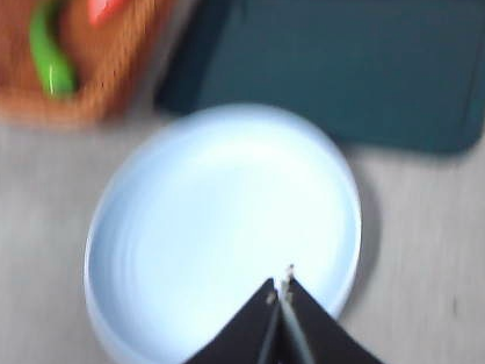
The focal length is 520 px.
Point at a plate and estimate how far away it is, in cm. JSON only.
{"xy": [241, 192], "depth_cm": 39.6}
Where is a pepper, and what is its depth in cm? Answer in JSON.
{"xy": [56, 72], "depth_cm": 45.7}
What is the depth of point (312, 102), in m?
0.409
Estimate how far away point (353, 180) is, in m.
0.374
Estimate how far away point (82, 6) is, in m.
0.531
